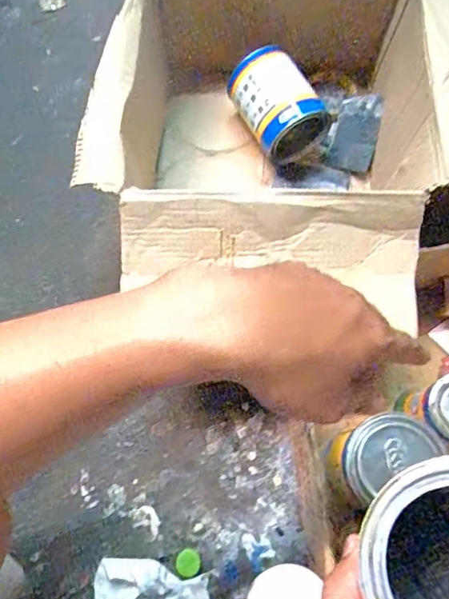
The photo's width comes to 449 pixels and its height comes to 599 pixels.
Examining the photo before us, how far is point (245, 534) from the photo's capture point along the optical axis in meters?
0.625

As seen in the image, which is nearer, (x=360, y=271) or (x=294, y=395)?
(x=294, y=395)

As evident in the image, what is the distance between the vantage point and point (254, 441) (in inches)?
25.85

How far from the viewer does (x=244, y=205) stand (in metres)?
0.545

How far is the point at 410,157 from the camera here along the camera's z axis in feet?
2.040

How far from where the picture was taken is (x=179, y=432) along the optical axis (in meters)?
0.662

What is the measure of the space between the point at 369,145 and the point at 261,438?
1.507ft

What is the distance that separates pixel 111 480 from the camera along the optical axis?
25.31 inches

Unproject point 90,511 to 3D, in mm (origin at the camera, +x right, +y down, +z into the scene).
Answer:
(-168, 267, 632)

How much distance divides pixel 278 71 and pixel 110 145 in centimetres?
27.0

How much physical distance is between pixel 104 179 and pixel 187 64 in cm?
31.4

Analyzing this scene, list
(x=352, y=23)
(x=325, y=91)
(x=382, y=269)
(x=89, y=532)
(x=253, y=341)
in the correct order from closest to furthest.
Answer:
(x=253, y=341) < (x=382, y=269) < (x=89, y=532) < (x=352, y=23) < (x=325, y=91)

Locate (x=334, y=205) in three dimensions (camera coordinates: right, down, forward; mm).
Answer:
(119, -101, 543)

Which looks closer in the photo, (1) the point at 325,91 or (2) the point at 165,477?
(2) the point at 165,477

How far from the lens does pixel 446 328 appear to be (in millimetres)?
693

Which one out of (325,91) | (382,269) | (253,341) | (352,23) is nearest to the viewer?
(253,341)

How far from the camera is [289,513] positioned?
0.632m

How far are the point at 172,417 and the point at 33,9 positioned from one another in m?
0.747

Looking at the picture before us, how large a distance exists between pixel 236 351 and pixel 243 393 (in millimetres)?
454

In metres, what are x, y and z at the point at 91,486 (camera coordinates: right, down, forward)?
(-0.169, 0.239, 0.641)

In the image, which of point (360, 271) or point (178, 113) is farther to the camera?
point (178, 113)

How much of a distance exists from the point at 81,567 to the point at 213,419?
9.30 inches

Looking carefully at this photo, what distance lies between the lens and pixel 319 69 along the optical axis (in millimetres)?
803
